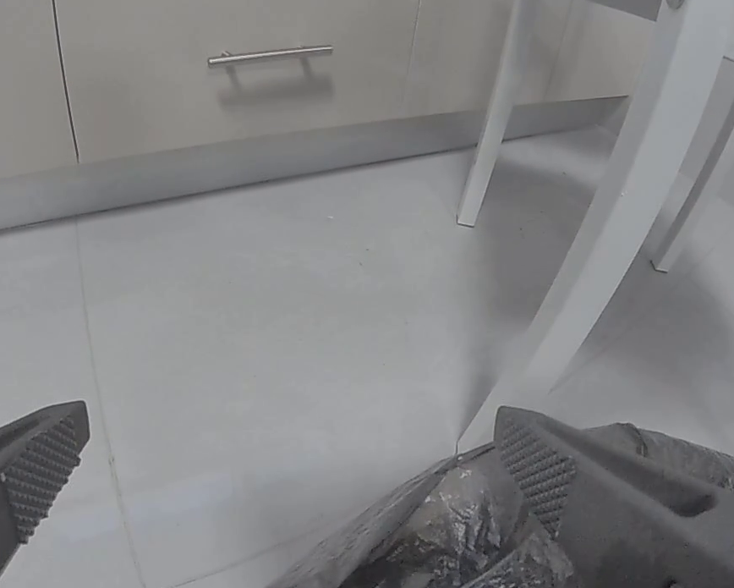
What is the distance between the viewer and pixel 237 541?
311 millimetres

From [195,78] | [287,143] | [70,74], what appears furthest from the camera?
[287,143]

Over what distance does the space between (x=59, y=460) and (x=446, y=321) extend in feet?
1.535

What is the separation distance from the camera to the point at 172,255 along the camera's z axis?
0.506m

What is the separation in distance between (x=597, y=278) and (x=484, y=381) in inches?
9.83

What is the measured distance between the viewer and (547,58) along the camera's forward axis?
2.419 ft

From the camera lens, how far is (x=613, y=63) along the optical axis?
2.861ft

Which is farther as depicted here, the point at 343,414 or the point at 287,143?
the point at 287,143

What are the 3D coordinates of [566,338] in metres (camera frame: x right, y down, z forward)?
(0.124, 0.031, 0.271)

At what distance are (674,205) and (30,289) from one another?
1133 mm

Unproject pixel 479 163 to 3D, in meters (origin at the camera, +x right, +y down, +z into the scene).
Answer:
(0.160, -0.174, 0.590)

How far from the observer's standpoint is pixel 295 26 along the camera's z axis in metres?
0.447

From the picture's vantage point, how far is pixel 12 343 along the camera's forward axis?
14.33 inches

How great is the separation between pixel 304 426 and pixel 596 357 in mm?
348

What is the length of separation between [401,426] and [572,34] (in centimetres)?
77.9

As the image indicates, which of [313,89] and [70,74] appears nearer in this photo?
[70,74]

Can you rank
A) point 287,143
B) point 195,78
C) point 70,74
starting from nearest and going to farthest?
point 70,74, point 195,78, point 287,143

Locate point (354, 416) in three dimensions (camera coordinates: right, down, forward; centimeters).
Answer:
(-1.0, 11.3, 41.1)

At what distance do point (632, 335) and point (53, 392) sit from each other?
2.160 feet

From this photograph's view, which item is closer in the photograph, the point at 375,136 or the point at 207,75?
the point at 207,75

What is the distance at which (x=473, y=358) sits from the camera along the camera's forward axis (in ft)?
1.596

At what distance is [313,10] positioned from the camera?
0.444 m

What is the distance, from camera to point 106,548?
27.6 cm
